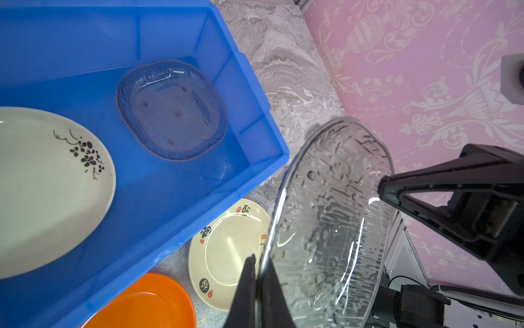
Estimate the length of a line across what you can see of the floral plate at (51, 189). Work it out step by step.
Real size ~ 14.1 cm
Edge pixels: (58, 115), (58, 258)
Size in the image = 258 - 115 = 143 px
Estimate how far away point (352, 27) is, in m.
0.540
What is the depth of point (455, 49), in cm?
42.0
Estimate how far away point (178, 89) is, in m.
0.299
